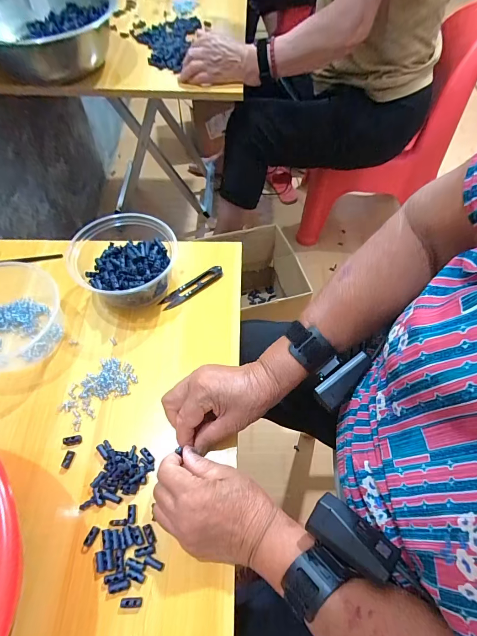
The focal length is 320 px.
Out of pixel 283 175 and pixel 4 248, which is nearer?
pixel 4 248

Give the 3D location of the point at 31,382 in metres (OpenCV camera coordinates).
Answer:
(-0.251, 0.088, 0.396)

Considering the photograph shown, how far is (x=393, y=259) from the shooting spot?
31.5 cm

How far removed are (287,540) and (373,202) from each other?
51.98 inches

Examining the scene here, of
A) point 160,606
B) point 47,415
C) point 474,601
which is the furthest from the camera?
point 47,415

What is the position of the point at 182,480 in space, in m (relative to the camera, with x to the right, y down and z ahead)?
(-0.052, 0.152, 0.271)

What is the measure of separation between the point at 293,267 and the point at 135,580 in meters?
0.857

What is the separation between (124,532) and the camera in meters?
0.288

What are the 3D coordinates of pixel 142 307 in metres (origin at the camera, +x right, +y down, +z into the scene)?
(-0.129, -0.002, 0.459)

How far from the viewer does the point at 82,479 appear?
0.326 metres

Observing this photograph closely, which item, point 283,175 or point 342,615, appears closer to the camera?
point 342,615

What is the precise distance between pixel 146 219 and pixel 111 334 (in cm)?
16.0

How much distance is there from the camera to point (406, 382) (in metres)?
0.230

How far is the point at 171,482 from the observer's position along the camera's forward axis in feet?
0.899

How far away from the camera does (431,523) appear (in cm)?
18.8

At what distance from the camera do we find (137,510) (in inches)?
11.88

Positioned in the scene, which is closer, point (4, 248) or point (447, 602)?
point (447, 602)

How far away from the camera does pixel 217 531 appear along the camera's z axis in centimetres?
25.0

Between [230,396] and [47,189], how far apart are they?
109.6 cm

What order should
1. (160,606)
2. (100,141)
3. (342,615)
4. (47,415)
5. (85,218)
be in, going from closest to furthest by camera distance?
(342,615) → (160,606) → (47,415) → (85,218) → (100,141)

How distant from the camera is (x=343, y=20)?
744 mm

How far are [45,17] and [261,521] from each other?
43.08 inches

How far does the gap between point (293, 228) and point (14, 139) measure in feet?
2.857
